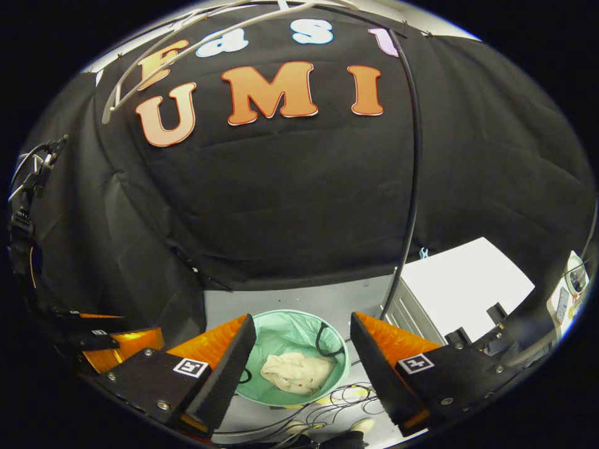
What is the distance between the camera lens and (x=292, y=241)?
101.5 cm

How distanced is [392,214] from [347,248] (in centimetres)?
32.4

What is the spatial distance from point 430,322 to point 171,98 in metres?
1.352

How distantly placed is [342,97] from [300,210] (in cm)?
61.6

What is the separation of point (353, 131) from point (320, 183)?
303 millimetres

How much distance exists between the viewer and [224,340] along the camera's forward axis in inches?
3.80

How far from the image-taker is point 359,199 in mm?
910

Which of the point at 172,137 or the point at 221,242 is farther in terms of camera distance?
the point at 221,242

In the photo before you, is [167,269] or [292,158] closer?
[292,158]

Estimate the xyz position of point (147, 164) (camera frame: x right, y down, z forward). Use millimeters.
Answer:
(-727, -334, 707)

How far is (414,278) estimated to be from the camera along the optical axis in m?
0.564

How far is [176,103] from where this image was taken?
1.891 feet

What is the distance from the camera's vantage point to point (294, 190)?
865 millimetres

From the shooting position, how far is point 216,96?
60.6 centimetres

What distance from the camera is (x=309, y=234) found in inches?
39.29

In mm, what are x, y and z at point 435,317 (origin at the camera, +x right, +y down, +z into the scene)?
(411, 314, 431)

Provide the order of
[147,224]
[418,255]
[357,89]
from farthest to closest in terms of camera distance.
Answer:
[418,255] > [147,224] > [357,89]

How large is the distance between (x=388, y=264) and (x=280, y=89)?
48.91 inches

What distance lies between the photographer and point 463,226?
1.037 meters

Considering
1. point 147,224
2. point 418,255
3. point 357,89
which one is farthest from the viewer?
point 418,255

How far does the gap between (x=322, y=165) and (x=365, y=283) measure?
0.889m

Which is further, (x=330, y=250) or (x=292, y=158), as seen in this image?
(x=330, y=250)

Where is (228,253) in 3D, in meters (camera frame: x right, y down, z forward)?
(-0.389, 0.179, 1.036)
